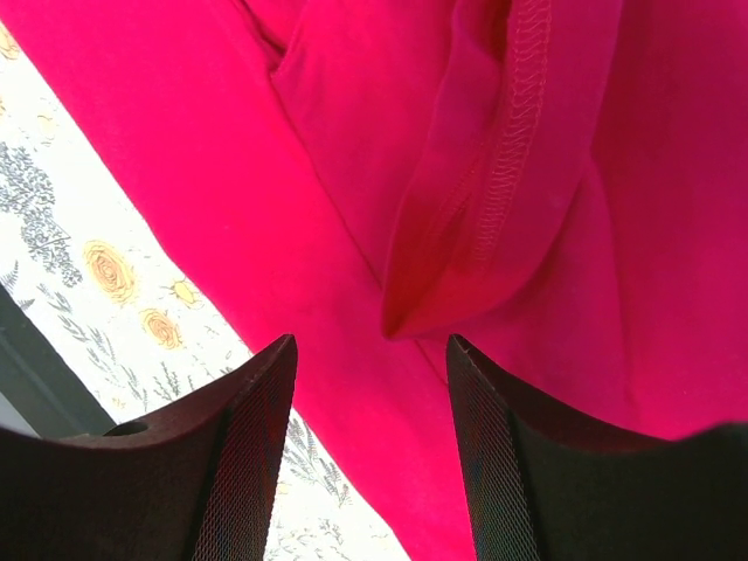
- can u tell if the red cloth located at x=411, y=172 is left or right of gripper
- With the gripper as reference, the red cloth located at x=411, y=172 sits to the right.
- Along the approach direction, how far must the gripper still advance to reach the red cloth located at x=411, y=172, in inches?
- The red cloth located at x=411, y=172 lies ahead of the gripper tips, along the gripper axis, by 1.7in.
